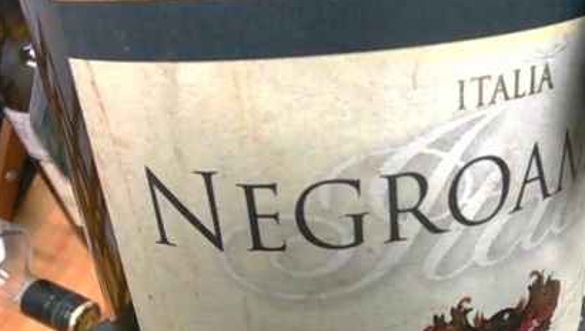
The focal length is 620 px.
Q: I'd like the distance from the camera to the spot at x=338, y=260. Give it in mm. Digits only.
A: 62
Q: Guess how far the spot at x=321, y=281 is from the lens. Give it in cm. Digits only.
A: 6.3
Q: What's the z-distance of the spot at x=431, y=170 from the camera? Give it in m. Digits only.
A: 0.059
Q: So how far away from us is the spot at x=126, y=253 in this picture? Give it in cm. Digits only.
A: 7.3
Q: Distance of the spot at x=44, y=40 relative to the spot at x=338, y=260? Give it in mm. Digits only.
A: 40
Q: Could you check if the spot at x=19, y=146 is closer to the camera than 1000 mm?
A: Yes
